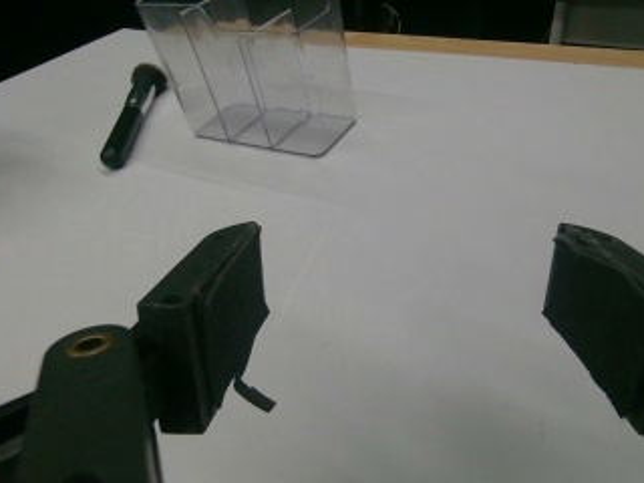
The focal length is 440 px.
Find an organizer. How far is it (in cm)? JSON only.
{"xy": [252, 55], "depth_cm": 26.9}
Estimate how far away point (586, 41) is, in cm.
148.2
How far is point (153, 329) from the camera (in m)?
0.068
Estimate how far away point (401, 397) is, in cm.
17.4
